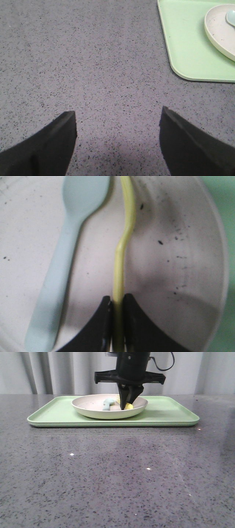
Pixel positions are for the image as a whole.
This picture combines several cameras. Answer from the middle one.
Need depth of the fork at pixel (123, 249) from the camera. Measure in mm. 123 millimeters, roughly.
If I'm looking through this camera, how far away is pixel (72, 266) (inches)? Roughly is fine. Estimated at 5 inches.
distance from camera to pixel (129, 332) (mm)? The depth is 73 millimeters.
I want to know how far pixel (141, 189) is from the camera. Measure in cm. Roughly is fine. The depth is 13 centimeters.
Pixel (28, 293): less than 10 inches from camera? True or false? true
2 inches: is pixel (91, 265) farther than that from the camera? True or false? true
